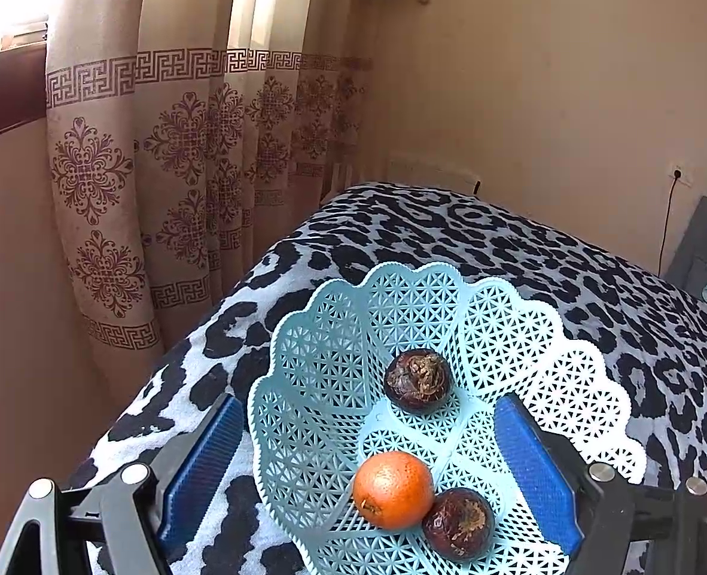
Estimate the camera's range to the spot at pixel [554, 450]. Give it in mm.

around 79 millimetres

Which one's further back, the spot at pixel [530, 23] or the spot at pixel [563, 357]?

the spot at pixel [530, 23]

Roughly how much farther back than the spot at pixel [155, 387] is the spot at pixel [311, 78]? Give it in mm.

around 849 millimetres

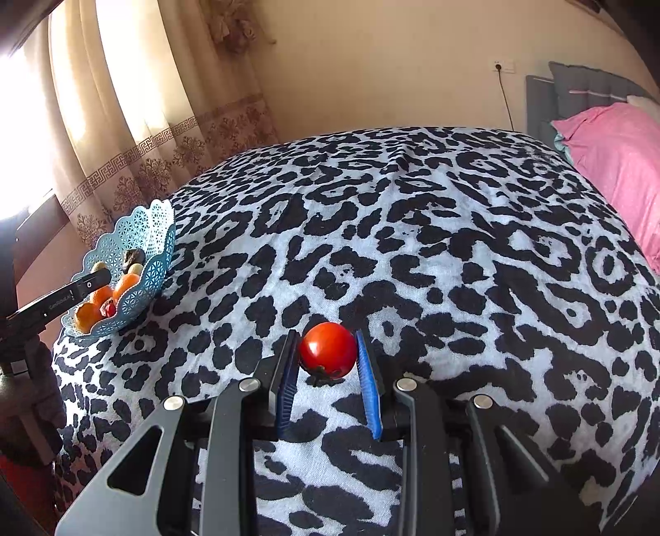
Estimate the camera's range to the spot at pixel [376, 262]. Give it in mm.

around 195 millimetres

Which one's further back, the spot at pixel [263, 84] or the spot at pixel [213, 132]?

the spot at pixel [263, 84]

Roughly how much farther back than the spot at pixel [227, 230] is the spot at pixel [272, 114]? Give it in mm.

around 1143 millimetres

